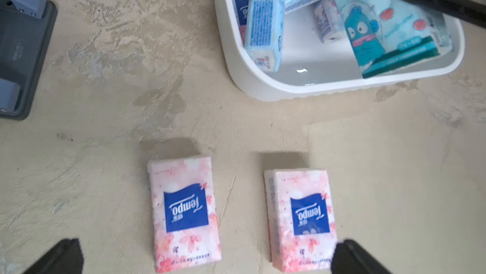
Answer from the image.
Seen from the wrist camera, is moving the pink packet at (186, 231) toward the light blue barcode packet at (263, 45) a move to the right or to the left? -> right
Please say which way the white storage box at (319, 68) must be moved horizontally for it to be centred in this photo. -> left
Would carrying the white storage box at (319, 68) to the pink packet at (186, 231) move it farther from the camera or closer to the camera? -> closer
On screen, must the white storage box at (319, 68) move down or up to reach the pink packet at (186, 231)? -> down
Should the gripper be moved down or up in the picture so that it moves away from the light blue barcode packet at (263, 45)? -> down
